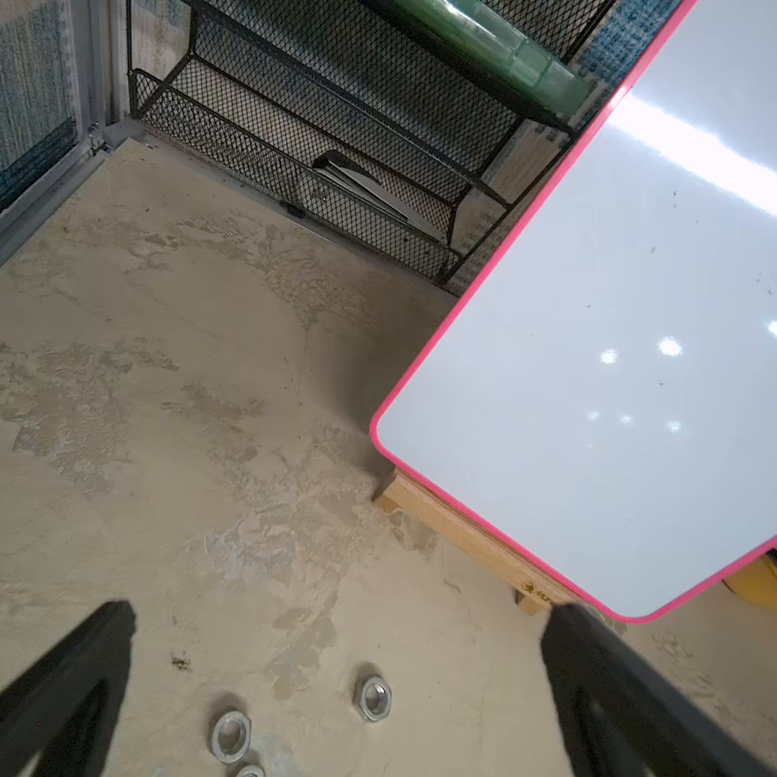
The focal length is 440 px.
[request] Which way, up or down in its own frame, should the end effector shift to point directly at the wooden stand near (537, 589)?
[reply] down
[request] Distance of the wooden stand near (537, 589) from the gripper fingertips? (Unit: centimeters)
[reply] 30.1
